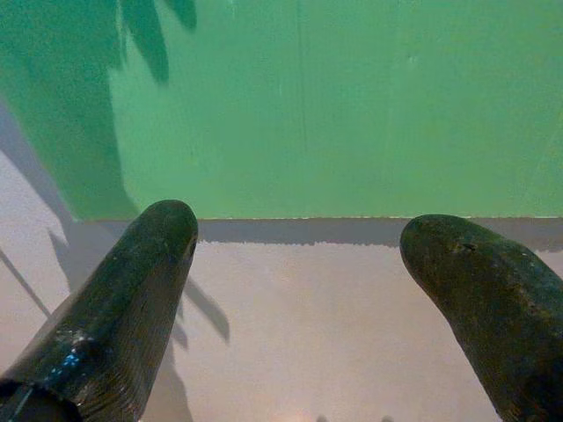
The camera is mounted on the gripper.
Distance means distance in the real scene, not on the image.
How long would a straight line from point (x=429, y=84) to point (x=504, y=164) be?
About 6.4 centimeters, straight-line.
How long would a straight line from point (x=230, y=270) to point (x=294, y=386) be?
About 19.3 centimeters, straight-line.
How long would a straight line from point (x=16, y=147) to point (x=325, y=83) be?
About 18.5 centimeters, straight-line.
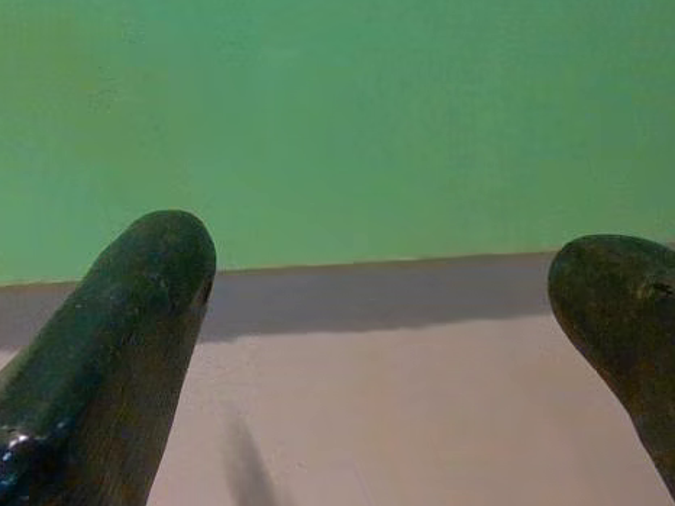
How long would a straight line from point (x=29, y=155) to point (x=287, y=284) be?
About 12.4 centimeters, straight-line.
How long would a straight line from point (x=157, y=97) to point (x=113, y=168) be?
About 3.8 centimeters, straight-line.
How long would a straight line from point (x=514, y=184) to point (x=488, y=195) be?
About 1.2 centimeters, straight-line.
